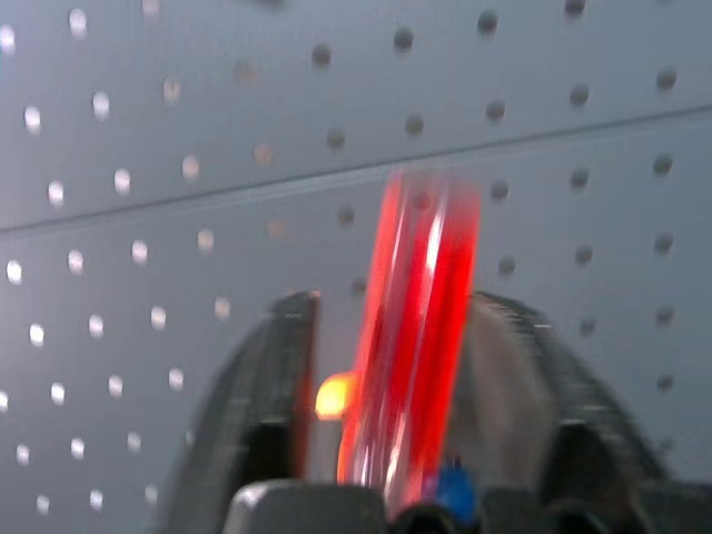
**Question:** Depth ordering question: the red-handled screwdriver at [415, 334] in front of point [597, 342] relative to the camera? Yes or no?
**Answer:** Yes.

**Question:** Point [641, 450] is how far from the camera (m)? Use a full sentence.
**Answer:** The camera is separated from point [641, 450] by 0.061m.

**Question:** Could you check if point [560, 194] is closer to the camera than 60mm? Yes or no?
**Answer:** No.

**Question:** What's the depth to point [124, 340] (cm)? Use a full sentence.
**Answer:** Point [124, 340] sits 16.4cm from the camera.

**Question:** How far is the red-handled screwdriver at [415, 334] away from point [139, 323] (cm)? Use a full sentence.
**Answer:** The red-handled screwdriver at [415, 334] and point [139, 323] sit about 11.2cm from each other.

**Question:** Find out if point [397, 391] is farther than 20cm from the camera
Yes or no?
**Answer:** No.

